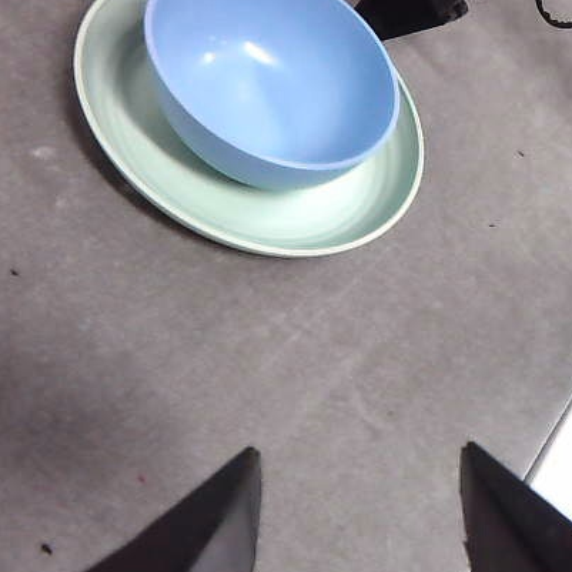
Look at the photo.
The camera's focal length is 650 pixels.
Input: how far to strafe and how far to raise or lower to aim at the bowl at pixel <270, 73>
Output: 2.3 inches to the left and 2.6 inches up
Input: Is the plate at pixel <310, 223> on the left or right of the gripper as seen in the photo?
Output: Left
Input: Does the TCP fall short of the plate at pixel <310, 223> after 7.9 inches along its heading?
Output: Yes
